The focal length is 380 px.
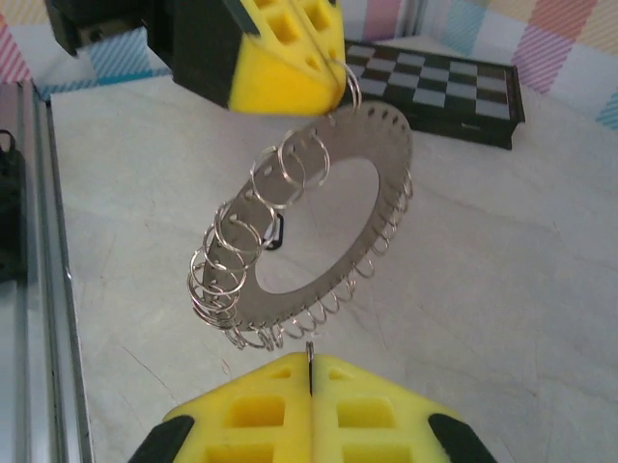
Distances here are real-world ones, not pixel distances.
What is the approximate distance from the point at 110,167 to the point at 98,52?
0.285m

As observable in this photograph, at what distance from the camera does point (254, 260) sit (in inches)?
6.10

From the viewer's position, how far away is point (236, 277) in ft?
0.517

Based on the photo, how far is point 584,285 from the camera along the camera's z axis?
0.337 metres

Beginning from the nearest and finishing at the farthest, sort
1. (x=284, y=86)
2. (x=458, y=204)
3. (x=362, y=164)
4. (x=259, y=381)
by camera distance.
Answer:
(x=259, y=381), (x=284, y=86), (x=458, y=204), (x=362, y=164)

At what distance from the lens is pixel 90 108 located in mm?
526

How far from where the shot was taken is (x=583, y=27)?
549 millimetres

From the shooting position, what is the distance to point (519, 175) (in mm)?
451

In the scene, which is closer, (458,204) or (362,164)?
(458,204)

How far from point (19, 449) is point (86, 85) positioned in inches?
22.36

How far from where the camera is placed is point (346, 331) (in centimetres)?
29.6

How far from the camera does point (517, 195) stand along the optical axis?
424 millimetres

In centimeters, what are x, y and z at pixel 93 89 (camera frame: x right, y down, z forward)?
(-31.8, -21.6, 56.6)

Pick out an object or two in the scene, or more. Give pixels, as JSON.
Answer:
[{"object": "keyring", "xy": [341, 220]}, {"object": "black-headed key", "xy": [276, 231]}]

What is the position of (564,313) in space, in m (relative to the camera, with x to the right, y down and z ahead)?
(0.218, 0.067, 0.316)

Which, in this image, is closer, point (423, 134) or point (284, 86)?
point (284, 86)

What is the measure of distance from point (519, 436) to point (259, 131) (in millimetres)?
417

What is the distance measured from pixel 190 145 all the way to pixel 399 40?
52.5cm
